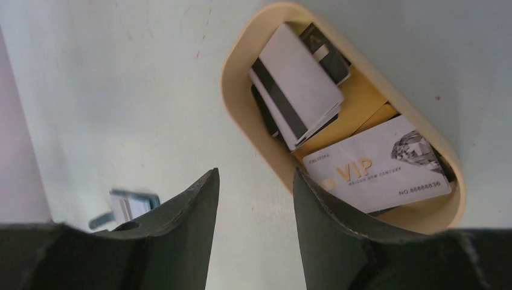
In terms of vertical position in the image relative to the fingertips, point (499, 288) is further down.
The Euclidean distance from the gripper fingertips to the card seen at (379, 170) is 9 cm.
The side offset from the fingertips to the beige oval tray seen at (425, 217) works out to 11 cm right.
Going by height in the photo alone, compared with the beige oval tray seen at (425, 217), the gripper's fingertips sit higher.
